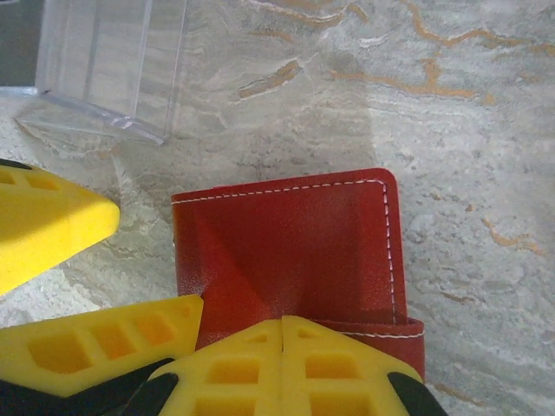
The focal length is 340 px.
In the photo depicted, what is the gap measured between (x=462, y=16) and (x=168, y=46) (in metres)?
0.106

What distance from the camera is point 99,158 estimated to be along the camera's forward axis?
153 mm

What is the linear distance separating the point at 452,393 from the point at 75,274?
0.162 m

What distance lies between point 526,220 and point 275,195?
0.070 meters

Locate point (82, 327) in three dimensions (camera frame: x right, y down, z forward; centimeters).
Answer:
(-4.5, 2.7, 7.7)

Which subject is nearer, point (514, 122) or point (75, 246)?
point (514, 122)

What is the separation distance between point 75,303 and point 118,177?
6.6 cm

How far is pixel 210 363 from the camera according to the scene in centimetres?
7.0

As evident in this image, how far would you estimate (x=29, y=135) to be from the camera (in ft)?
0.564

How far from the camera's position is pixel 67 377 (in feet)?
0.213

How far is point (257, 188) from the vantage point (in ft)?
0.350

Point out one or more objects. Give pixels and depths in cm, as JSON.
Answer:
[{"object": "card holder", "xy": [287, 246], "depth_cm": 10.2}]

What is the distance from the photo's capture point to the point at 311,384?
0.060 metres

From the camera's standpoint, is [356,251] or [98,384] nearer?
[98,384]

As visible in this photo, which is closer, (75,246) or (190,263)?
(190,263)

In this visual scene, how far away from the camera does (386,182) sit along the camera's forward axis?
0.091 m

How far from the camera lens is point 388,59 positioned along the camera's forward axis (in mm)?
105

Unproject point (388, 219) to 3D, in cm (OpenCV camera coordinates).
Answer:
(2.9, 0.3, 9.0)
